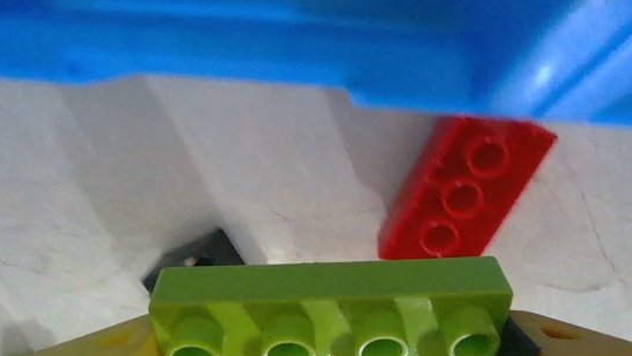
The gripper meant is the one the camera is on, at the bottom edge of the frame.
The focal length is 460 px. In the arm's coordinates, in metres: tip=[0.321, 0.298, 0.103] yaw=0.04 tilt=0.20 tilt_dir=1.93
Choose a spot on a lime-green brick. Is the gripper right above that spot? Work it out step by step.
Lime-green brick: at (328, 293)
Where the gripper would land: (335, 339)
Offset right in the image ≈ 0.000 m
Offset up in the image ≈ 0.015 m
Image right, in the arm's axes = (cos(yaw), sin(yaw)) = (cos(0.04), sin(0.04)) = (0.999, 0.040)
Image up, in the arm's axes = (-sin(yaw), cos(yaw)) = (-0.040, 0.999)
Move = offset right × image right + offset up × image up = 0.000 × (0.999, 0.040) + 0.015 × (-0.040, 0.999) = (-0.001, 0.015) m
Goal = tip + move = (0.321, 0.298) + (-0.001, 0.015) = (0.320, 0.313) m
Distance to move = √((-0.001)² + 0.015²) = 0.015 m
Lined up (within 0.02 m)? 0.015 < 0.02, so yes
